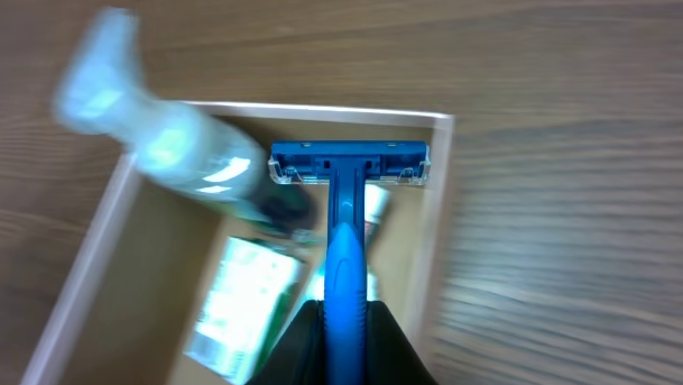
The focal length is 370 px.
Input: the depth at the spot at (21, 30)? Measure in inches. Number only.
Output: 21.5
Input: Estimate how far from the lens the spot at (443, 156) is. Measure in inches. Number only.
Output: 6.2
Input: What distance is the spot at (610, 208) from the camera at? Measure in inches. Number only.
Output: 8.7
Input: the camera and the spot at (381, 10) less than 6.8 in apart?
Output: No
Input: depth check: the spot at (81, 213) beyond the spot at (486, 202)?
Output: Yes
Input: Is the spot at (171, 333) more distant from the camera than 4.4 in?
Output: Yes
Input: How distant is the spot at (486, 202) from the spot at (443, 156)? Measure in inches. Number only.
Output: 4.1
